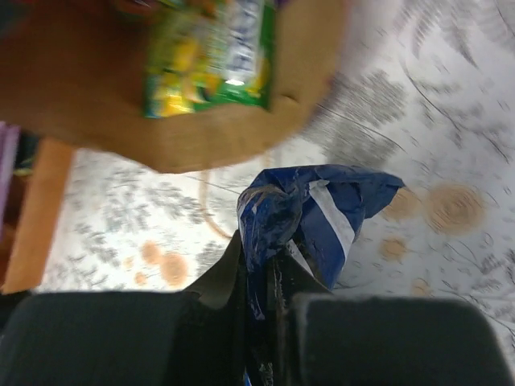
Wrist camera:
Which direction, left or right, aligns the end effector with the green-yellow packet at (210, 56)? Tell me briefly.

Horizontally, the green-yellow packet at (210, 56) is offset from the gripper to the left.

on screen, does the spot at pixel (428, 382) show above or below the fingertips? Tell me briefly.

In the photo, the spot at pixel (428, 382) is below the fingertips.

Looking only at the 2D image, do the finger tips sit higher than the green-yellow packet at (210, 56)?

No.

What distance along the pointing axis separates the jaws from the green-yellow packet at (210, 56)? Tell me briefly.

The approach depth from the fingertips to the green-yellow packet at (210, 56) is about 8.5 in.

